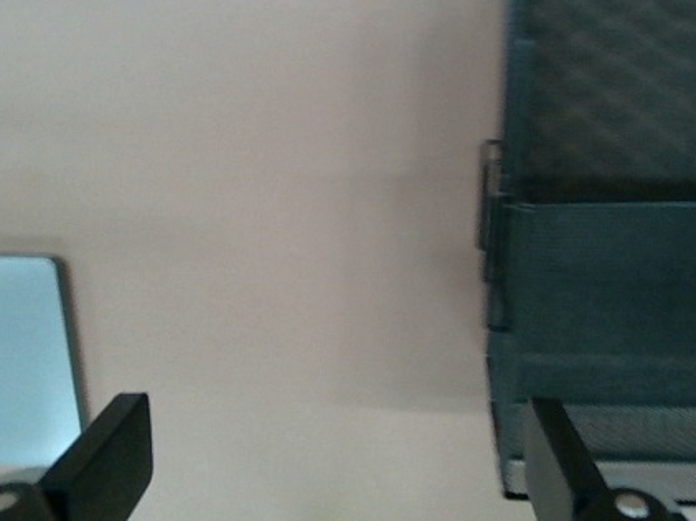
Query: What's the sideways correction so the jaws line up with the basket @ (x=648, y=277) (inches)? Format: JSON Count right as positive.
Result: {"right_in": 8.9}
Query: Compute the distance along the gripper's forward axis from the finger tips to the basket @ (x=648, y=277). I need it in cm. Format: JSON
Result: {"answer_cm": 34.5}
